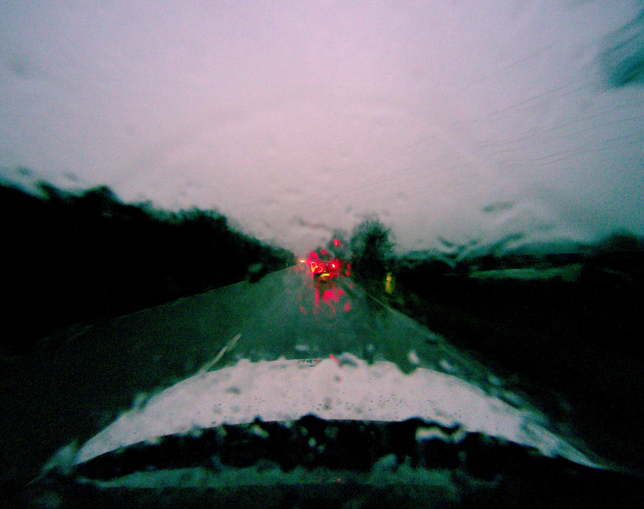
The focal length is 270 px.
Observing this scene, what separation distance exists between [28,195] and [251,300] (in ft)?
32.1

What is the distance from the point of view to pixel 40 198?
10660mm

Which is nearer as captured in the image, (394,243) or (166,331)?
(166,331)

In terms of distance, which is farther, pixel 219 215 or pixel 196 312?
pixel 219 215

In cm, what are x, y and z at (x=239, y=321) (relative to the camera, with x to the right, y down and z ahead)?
(-206, 166, 663)

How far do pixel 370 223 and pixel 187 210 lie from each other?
76.9 ft

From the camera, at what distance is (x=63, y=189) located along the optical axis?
11.6 m

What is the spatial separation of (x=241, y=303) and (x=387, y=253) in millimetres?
26914

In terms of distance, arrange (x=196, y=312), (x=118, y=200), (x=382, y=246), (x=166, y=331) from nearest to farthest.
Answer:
(x=166, y=331) < (x=196, y=312) < (x=118, y=200) < (x=382, y=246)

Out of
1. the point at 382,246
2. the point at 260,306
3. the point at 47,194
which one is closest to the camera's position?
the point at 260,306

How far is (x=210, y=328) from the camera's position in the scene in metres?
6.07

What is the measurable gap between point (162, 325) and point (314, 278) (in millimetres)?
11908

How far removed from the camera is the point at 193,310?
8.27 meters

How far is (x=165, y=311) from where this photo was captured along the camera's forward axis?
8.10 meters

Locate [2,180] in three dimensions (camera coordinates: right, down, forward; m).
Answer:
(-12.59, -2.90, 10.28)

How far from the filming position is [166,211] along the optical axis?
19.7 meters

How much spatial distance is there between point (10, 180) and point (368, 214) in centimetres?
3394

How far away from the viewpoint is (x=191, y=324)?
6467mm

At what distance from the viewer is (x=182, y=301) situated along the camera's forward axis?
33.5ft

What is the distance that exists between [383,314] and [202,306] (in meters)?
7.19

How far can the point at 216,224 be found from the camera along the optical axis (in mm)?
27685

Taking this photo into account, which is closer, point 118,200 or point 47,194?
point 47,194

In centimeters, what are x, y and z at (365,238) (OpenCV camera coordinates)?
(639, -224, 3817)
